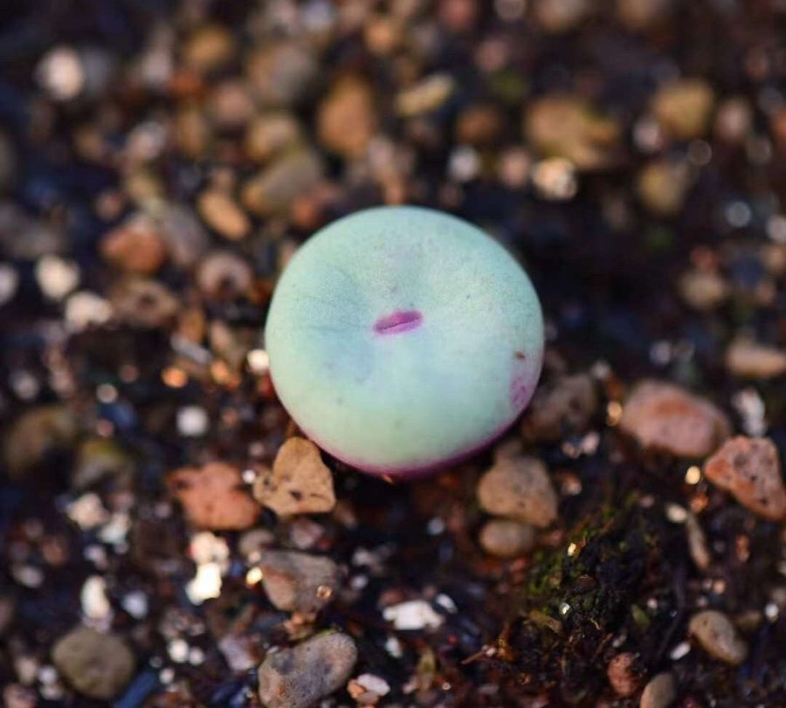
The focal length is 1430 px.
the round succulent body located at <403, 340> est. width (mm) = 12
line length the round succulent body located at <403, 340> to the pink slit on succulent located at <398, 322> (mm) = 1
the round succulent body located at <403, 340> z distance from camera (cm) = 6.4
